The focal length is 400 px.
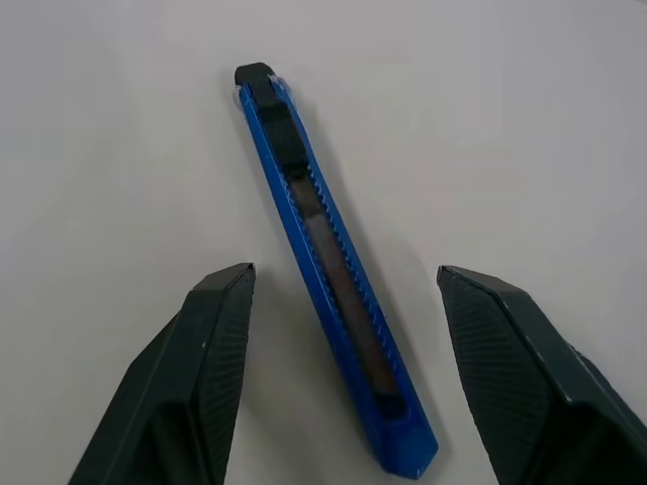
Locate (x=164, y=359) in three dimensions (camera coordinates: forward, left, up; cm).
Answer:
(6.3, 2.5, -1.9)

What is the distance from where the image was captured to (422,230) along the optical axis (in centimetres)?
11.5

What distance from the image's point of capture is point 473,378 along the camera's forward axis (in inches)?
3.17

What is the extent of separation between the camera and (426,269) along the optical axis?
11.1 cm

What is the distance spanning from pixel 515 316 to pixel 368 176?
6.3cm

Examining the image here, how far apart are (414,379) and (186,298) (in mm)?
61

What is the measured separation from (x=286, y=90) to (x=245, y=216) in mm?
41

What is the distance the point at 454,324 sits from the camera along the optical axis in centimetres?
9.2

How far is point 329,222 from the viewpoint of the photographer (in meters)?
0.10

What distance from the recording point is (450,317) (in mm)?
96

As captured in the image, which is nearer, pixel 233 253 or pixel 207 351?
pixel 207 351

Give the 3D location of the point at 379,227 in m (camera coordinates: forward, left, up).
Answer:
(0.114, -0.017, 0.005)

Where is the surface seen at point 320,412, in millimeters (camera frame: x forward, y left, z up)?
(95, 0, -41)

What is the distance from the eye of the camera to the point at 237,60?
0.12 meters

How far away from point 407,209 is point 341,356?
47mm

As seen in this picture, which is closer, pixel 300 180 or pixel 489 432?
pixel 489 432

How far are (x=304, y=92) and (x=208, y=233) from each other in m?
0.05

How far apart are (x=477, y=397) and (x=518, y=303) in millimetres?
21

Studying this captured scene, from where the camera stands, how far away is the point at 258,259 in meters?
0.11

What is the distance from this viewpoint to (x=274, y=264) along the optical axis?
10.8 cm

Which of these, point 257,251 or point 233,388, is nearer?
point 233,388
